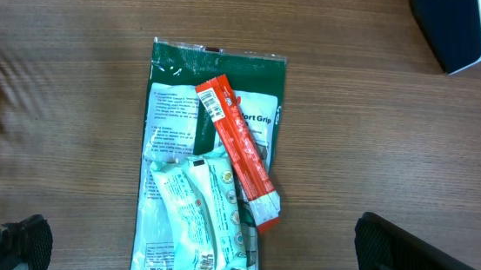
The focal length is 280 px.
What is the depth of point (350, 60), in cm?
31.2
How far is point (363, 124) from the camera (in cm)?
31.0
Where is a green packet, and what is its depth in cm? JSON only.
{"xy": [180, 135], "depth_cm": 28.2}
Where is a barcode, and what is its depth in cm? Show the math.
Location: (207, 95)
Edge pixels: (204, 90), (219, 119)
Span in the image = √((219 - 204)² + (119 - 90)²) = 33 px
True span ≈ 3.1 cm
Distance = focal length · true span / span in the image = 280 · 3.1 / 33 = 26.3 cm
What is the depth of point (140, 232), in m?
0.271
